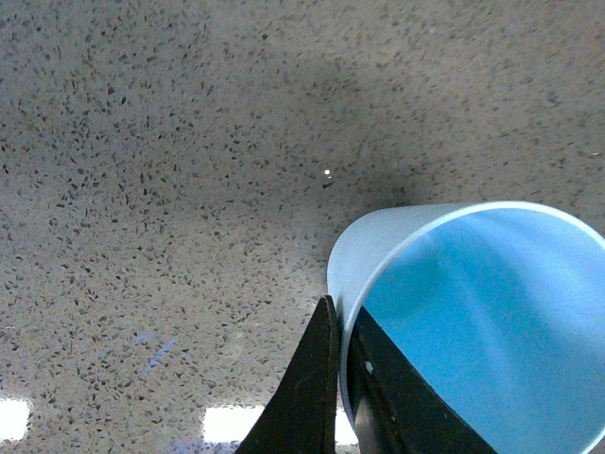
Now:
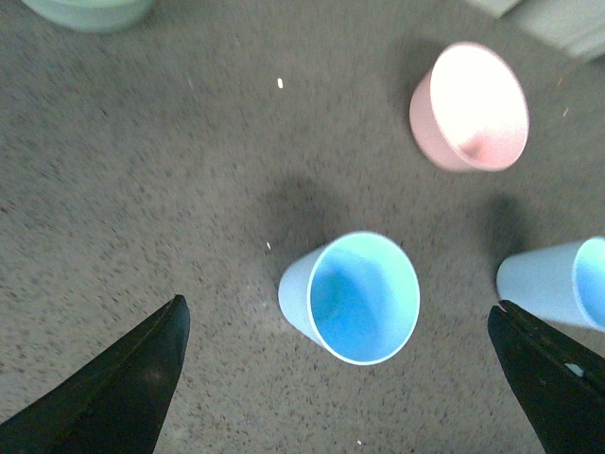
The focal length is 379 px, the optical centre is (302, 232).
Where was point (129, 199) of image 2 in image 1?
[90, 108]
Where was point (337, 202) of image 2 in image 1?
[442, 93]
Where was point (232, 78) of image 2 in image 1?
out of view
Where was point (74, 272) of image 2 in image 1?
[19, 231]
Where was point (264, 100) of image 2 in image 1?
out of view
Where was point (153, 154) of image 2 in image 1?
[122, 28]
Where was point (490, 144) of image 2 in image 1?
out of view
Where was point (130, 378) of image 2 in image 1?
on the gripper
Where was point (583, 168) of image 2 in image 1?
out of view
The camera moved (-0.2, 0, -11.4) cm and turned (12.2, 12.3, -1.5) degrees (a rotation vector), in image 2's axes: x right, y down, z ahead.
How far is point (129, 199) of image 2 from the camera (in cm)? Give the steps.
Same point in image 1: (90, 108)
Lens distortion: small
Without the rotation = (90, 108) rotated by (-12.2, -12.3, 1.5) degrees = (-15, 174)
Disparity in x = -15 − 129 = -144 px
Pixels from centre = -15 − 302 = -317 px
Depth = (focal length × move right − pixels from centre × move ahead) / disparity = (379 × (-0.2) − (-317) × (-11.4)) / (-144) = (-75.8 − 3613.8) / (-144) = -3689.6 / (-144) = 25.6 cm
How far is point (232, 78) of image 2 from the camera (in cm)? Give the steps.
Same point in image 1: out of view, so can't triangulate
Depth ≈ 30.0 cm
